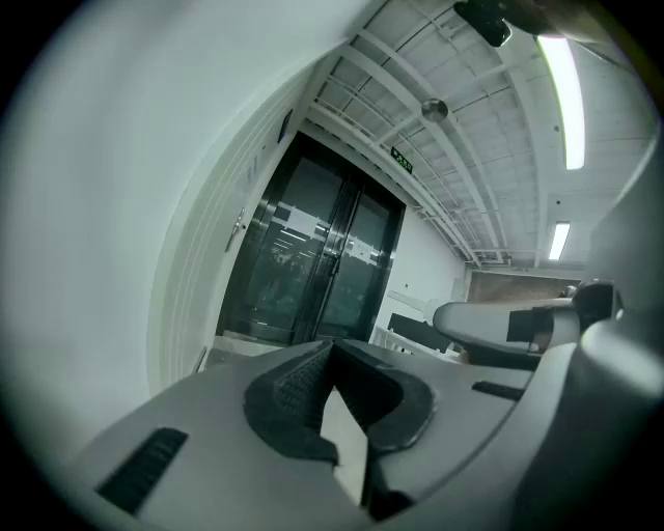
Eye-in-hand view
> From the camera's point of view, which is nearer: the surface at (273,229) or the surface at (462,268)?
surface at (273,229)
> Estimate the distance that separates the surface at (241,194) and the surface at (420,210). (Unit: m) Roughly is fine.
2.5
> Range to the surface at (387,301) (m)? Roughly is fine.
2.2
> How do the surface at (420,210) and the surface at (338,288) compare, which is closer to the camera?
surface at (338,288)
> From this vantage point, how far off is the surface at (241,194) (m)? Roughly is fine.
0.8
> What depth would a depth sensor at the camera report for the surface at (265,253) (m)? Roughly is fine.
1.5
